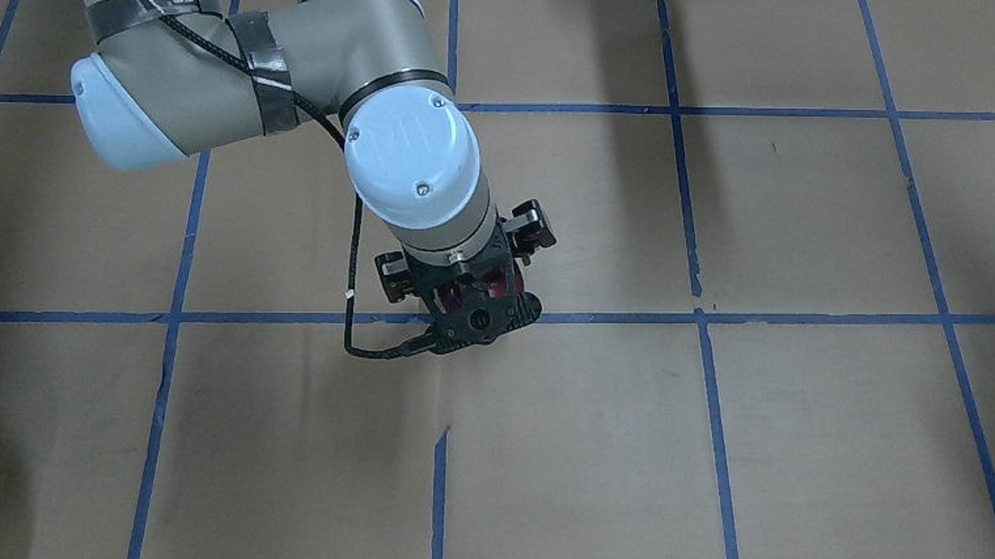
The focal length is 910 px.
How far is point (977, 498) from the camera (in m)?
0.79
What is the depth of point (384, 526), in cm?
75.8
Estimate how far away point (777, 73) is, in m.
1.01
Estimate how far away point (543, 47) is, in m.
1.01
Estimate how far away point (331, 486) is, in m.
0.77
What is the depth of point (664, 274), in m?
0.89
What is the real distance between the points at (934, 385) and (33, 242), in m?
0.86
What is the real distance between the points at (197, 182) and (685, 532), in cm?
56.7
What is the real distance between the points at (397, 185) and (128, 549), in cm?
44.4
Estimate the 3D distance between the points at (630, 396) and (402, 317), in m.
0.22
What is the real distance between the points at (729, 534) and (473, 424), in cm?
23.6
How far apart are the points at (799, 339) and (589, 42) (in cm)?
39.4
